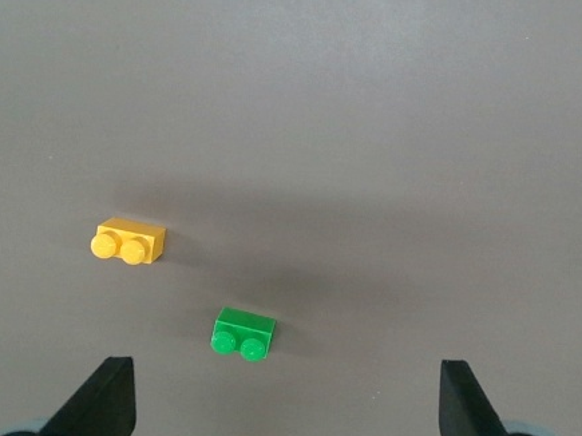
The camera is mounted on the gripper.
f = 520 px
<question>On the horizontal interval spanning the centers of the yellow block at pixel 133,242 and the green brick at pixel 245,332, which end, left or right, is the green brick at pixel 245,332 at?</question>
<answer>right</answer>
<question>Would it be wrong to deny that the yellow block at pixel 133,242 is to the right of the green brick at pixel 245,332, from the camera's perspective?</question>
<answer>no</answer>
